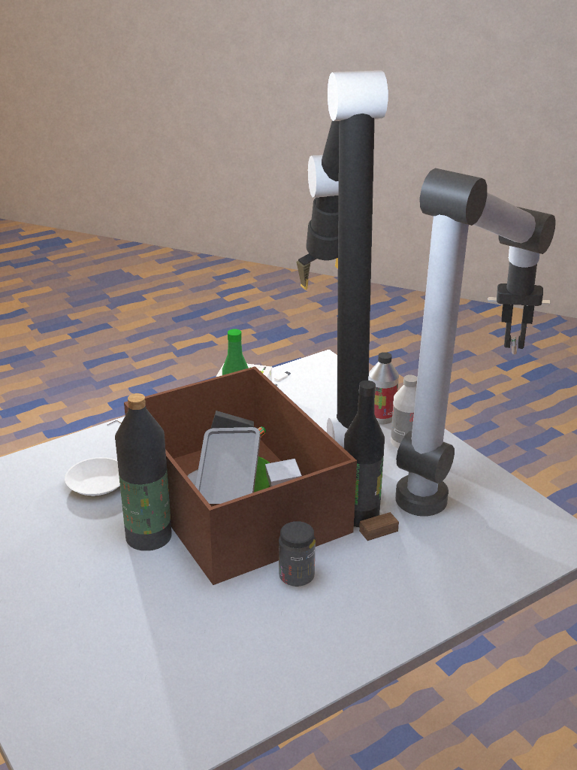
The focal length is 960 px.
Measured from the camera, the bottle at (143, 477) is 1.71 m away.
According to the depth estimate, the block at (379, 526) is 1.82 m from the camera.
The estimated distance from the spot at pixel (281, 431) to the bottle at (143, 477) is 0.39 m.
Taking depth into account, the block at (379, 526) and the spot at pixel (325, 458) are 0.17 m apart.
